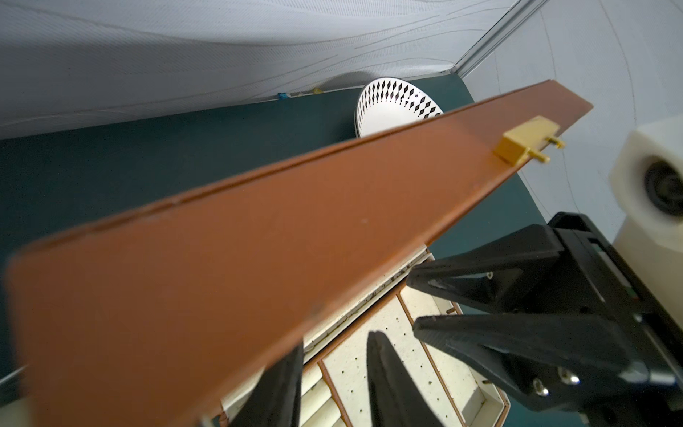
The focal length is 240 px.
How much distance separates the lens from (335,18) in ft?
0.91

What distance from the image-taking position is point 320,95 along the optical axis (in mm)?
351

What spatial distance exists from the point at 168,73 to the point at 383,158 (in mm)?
264

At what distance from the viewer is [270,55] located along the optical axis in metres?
0.27

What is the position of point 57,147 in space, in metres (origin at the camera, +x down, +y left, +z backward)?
(-0.051, 0.237, -0.198)

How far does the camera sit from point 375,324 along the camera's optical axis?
0.711 ft

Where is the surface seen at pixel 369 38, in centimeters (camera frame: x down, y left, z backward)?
(-23.0, -3.9, -33.7)

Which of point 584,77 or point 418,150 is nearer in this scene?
point 418,150

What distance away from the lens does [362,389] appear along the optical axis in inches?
7.66

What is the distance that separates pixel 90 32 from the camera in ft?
0.55

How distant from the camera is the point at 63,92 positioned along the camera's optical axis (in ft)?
0.62

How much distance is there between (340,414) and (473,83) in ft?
2.19

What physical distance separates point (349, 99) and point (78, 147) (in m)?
0.32

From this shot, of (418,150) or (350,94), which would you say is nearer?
(418,150)

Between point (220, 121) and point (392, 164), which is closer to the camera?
point (392, 164)

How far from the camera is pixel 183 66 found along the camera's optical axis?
0.23 m

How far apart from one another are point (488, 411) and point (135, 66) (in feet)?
1.47

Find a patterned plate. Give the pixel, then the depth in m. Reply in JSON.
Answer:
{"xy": [393, 104], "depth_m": 0.390}
